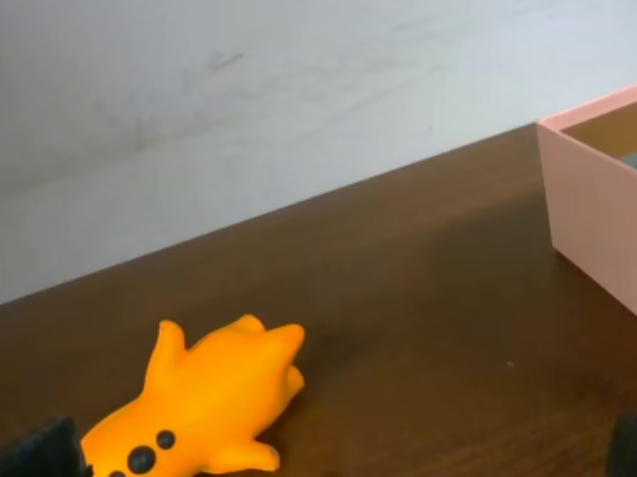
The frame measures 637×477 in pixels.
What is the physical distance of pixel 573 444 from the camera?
264mm

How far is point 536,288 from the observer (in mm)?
374

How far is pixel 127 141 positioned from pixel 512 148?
410 millimetres

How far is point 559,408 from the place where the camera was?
0.285 m

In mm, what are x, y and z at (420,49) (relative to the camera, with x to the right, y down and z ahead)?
(108, -198, 575)

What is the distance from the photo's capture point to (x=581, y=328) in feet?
1.073

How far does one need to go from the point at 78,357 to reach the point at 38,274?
0.203 metres

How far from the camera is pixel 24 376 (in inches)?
20.00

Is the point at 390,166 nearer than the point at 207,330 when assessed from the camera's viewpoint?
No

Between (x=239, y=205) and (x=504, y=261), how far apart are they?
32.9 cm

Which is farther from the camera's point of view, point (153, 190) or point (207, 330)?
point (153, 190)

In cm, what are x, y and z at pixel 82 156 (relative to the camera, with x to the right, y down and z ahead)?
(-25.1, -8.7, 60.3)

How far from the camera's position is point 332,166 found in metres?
0.626

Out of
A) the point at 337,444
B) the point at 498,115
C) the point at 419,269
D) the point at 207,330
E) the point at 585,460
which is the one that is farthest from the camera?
the point at 498,115

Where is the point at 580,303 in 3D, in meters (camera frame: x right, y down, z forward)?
(0.170, 0.042, 0.346)

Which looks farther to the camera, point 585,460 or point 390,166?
point 390,166

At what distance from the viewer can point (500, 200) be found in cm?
49.3

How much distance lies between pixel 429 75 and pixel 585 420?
1.358ft

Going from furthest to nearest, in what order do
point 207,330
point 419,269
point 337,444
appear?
point 207,330 → point 419,269 → point 337,444

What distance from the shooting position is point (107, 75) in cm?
56.9

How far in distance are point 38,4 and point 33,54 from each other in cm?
4.8

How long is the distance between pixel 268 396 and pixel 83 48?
415mm

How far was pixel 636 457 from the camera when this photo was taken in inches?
3.29
